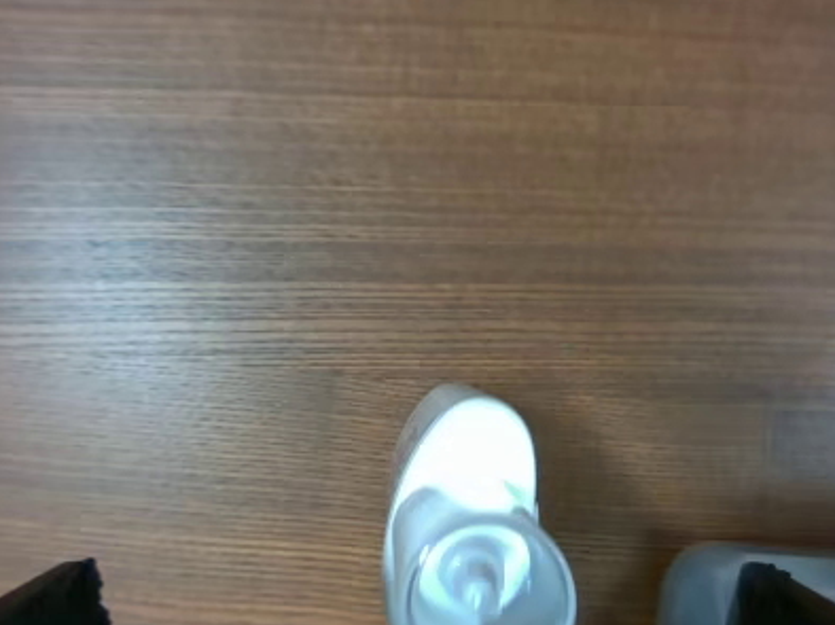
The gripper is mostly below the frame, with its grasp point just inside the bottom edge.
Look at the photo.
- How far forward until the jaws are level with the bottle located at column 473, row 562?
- 2.0 centimetres
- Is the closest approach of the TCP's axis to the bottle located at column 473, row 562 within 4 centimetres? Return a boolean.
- true
